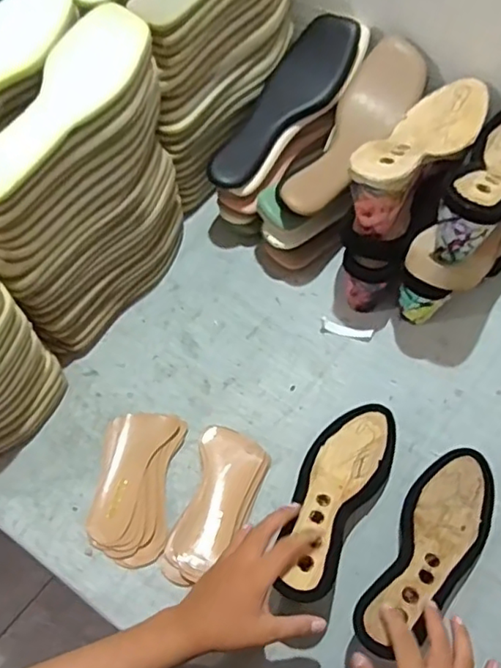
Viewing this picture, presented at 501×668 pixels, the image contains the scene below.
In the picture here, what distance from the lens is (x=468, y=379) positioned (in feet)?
2.276

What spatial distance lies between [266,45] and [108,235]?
30.5 centimetres

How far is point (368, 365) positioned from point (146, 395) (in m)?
0.265

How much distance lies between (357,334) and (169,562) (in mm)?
352

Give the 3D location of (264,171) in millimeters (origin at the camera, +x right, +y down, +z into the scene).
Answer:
(15, -180, 763)

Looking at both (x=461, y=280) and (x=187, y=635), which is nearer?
(x=187, y=635)

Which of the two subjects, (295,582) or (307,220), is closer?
(295,582)

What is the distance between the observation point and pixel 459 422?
664mm

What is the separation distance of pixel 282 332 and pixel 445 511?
28.7cm

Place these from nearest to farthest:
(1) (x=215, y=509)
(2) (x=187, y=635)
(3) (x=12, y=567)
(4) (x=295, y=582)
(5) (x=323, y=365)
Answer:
(2) (x=187, y=635)
(4) (x=295, y=582)
(1) (x=215, y=509)
(5) (x=323, y=365)
(3) (x=12, y=567)

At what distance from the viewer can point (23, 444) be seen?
65.3cm

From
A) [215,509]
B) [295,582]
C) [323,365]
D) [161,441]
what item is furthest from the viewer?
[323,365]

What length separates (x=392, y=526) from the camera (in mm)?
588

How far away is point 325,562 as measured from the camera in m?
0.497

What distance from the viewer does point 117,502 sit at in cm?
60.5

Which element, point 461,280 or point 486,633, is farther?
point 461,280

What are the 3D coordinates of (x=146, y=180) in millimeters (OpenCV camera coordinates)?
(-114, -154, 687)

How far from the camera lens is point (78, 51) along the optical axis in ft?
1.995

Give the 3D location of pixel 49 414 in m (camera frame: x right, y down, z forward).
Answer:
(-0.236, 0.096, 0.671)

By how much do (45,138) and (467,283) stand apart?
43.7cm

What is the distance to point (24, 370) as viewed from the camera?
612 millimetres

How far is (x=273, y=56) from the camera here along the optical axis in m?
0.811

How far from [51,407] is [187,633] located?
0.340 meters
